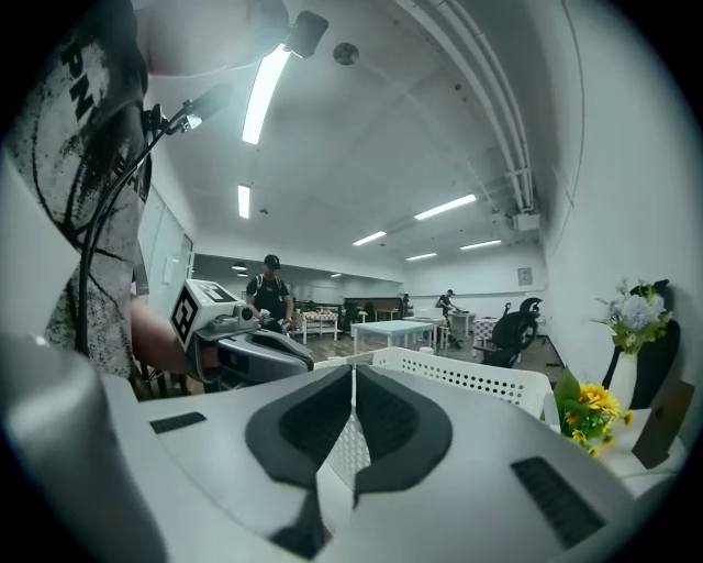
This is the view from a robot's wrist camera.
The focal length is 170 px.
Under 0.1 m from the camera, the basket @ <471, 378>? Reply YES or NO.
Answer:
NO
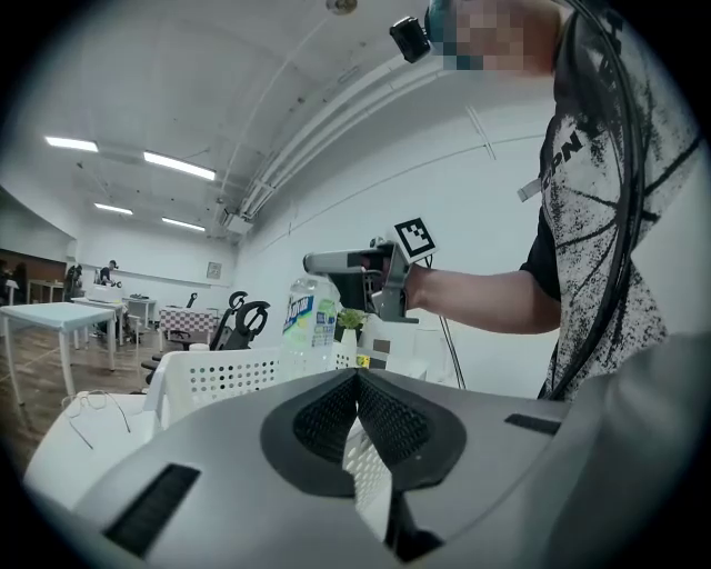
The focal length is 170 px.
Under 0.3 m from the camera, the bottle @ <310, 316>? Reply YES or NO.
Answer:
YES
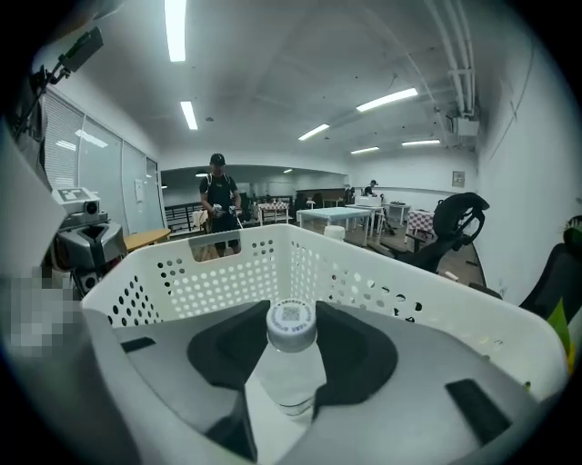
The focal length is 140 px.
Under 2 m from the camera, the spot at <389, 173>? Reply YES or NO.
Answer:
NO
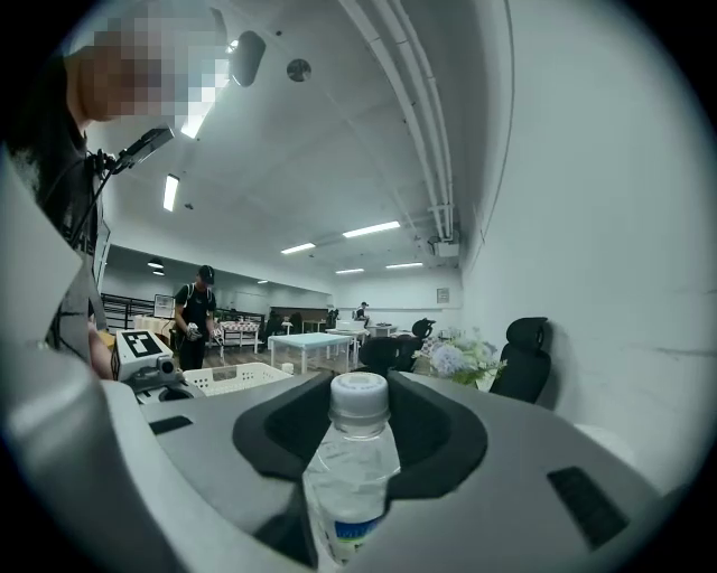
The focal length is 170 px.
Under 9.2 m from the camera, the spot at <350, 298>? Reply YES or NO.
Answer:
YES
